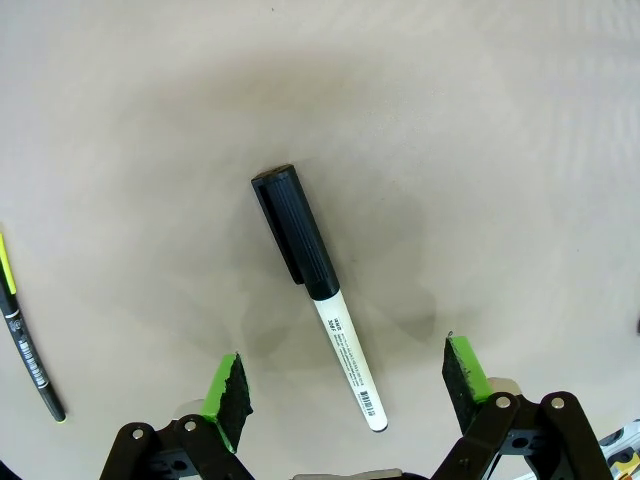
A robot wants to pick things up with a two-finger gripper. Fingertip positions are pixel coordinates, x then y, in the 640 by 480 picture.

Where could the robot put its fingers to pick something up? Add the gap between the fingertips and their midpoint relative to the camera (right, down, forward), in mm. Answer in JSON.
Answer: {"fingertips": [[303, 339], [379, 315]], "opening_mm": 33, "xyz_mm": [9, 36, 149]}

